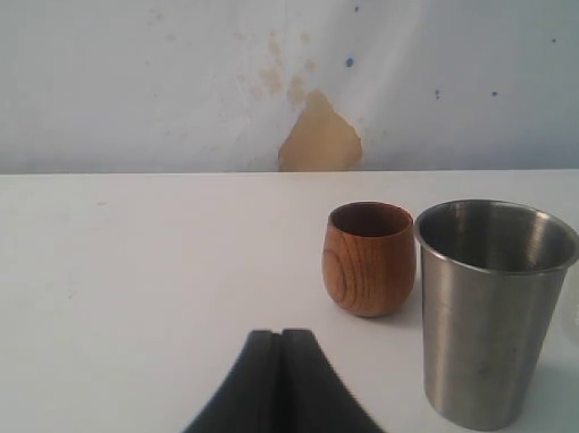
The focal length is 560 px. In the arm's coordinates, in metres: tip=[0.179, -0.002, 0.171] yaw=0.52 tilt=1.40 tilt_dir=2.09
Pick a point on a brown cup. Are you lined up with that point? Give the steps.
Brown cup: at (369, 256)
Where the gripper would land, going straight down: below the image
Gap right in the image: about 0.068 m
Gap up in the image: about 0.246 m
Image right, in the arm's axes = (cos(yaw), sin(yaw)) = (cos(0.52), sin(0.52)) = (0.868, 0.497)
Image up, in the arm's axes = (-sin(yaw), cos(yaw)) = (-0.497, 0.868)
Move = gap right * image right + gap up * image up = 0.068 * (0.868, 0.497) + 0.246 * (-0.497, 0.868) = (-0.063, 0.247) m
Target = tip + move = (0.179, -0.002) + (-0.063, 0.247) = (0.116, 0.245) m
Length of the move = sqrt((-0.063)^2 + 0.247^2) = 0.255 m
Lined up (within 0.02 m)? 0.255 >= 0.02, so no
